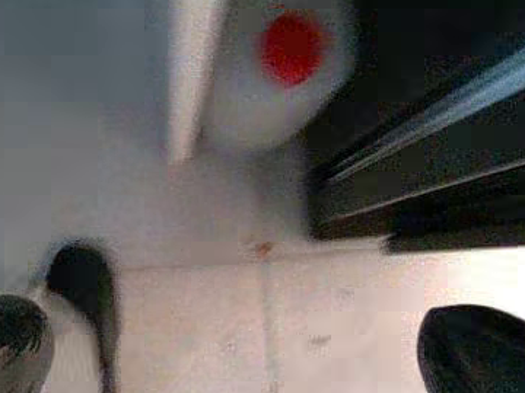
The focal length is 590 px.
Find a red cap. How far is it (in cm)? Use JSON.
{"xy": [286, 53], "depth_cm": 38.0}
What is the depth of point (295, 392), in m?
0.614
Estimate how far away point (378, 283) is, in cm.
61.5
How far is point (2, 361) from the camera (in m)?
0.086
